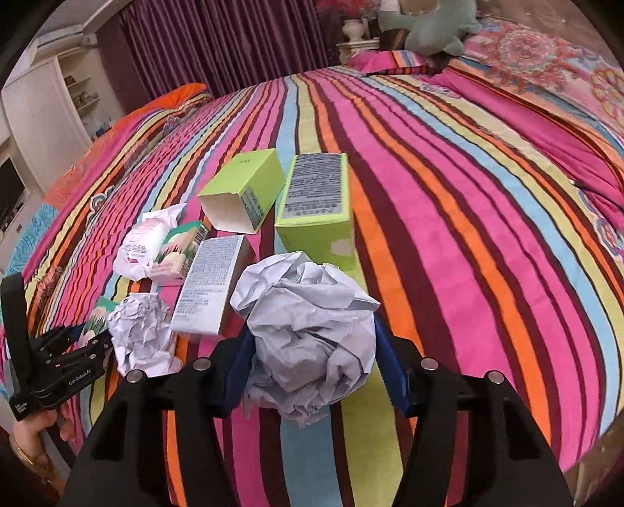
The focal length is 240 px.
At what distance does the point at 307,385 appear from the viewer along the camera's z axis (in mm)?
87

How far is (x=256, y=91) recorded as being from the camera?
0.880m

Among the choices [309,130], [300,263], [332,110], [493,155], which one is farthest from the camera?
[332,110]

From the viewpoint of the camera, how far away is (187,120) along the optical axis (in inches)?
33.58

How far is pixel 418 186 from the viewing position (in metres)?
0.223

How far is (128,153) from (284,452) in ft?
2.924

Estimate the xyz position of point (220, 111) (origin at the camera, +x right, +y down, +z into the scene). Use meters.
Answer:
(-0.358, -0.545, 0.726)

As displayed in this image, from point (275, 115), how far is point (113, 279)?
0.469 meters

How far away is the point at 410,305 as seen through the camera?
15.0cm

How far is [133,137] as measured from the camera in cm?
59.0

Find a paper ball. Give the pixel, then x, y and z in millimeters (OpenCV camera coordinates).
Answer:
(308,335), at (-3, 29, 85)

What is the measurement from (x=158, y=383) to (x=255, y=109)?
0.718 meters

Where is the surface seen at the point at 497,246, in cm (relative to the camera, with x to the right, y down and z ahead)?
(15.2, -0.9, 15.8)

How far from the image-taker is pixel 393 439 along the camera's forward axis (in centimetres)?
10.0

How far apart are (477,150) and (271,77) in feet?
8.546

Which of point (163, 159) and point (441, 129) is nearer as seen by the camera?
point (441, 129)

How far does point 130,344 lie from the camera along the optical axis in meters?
0.122

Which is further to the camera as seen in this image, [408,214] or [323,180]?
[408,214]
